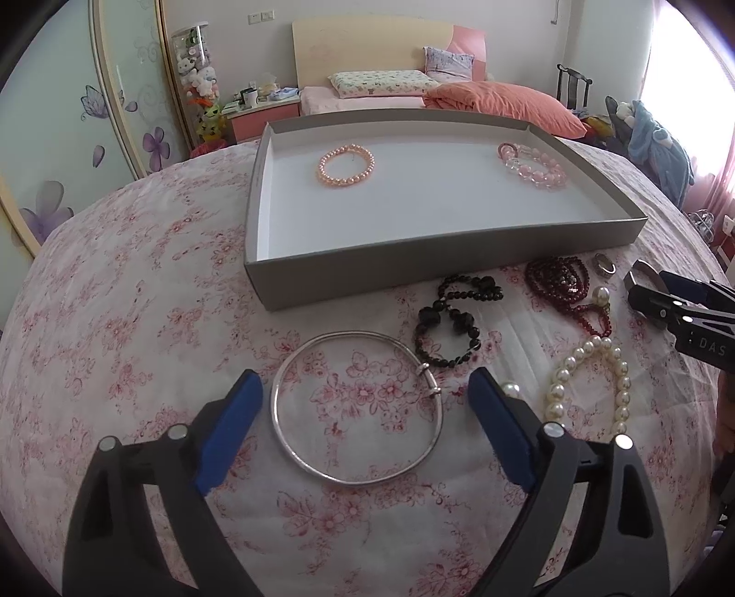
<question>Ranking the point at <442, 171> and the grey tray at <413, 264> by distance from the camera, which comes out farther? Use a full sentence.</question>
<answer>Ranking the point at <442, 171> and the grey tray at <413, 264> by depth, the farther comes out as the point at <442, 171>.</answer>
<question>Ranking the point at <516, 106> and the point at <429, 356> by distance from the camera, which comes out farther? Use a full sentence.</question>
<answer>Ranking the point at <516, 106> and the point at <429, 356> by depth, the farther comes out as the point at <516, 106>.</answer>
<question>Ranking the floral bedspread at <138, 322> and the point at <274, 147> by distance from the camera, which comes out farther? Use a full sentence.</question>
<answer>Ranking the floral bedspread at <138, 322> and the point at <274, 147> by depth, the farther comes out as the point at <274, 147>.</answer>
